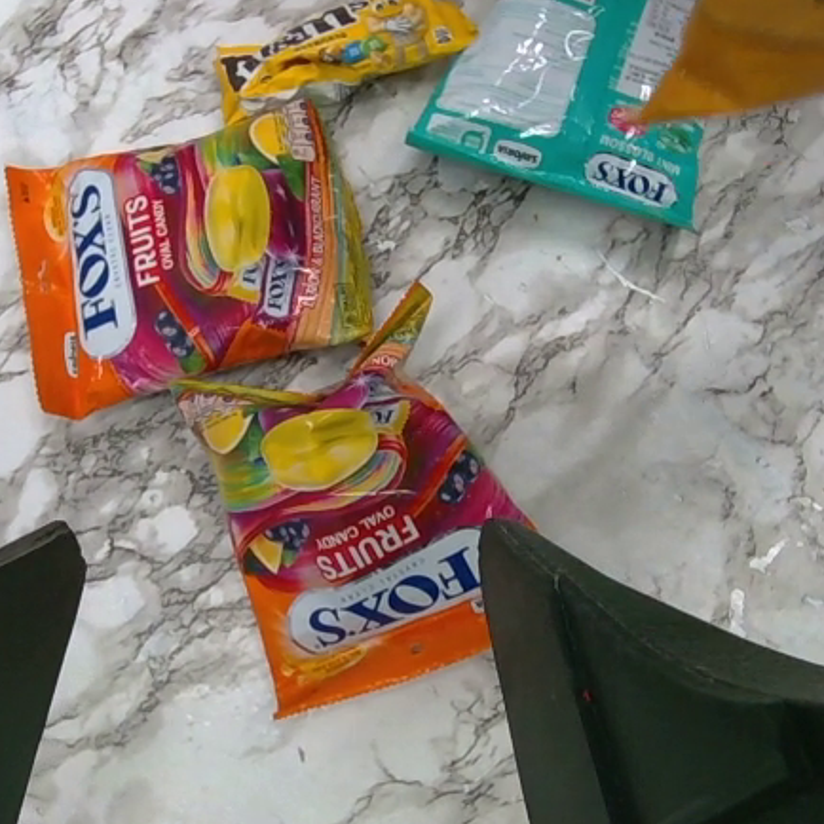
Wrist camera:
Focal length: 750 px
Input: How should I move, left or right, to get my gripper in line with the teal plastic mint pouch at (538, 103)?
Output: Right.
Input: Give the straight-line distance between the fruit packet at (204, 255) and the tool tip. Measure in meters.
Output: 0.218 meters.
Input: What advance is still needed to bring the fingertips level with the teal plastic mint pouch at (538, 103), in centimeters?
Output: 25.3 centimeters.
